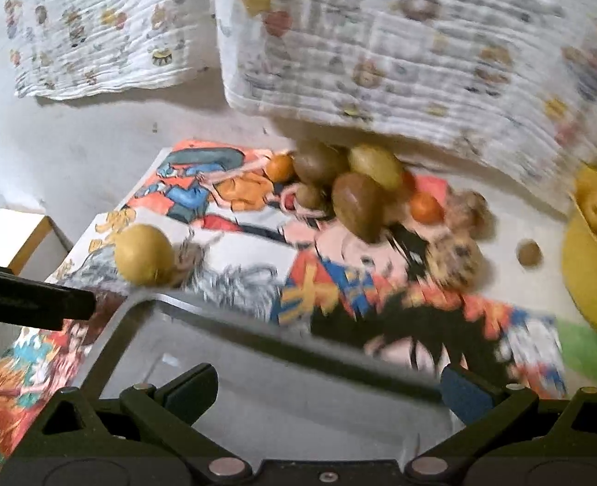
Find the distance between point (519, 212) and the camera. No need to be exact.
0.36 m.

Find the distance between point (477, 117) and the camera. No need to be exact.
0.30 m.

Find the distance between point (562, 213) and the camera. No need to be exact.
0.34 m.

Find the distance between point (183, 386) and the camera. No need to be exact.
0.10 m.

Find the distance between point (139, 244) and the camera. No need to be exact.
0.28 m.

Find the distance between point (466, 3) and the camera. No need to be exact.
0.23 m.

